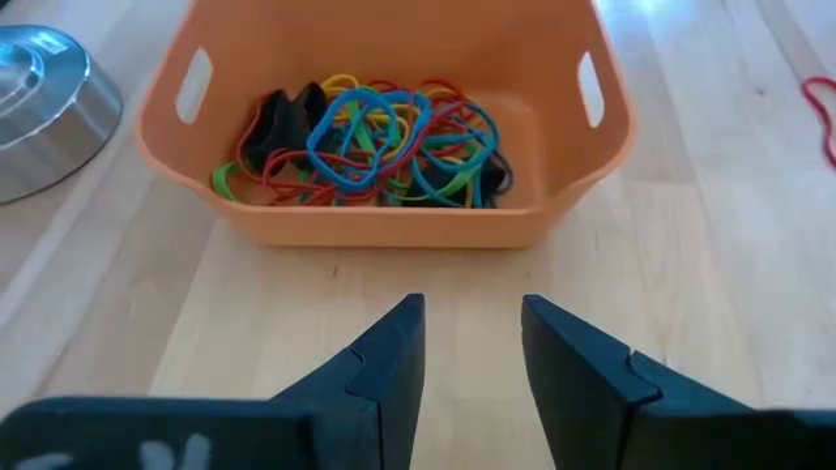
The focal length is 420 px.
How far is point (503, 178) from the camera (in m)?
0.23
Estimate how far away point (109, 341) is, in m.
0.20
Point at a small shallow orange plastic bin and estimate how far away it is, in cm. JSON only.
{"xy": [506, 46], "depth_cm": 25.9}
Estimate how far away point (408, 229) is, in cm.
19.6
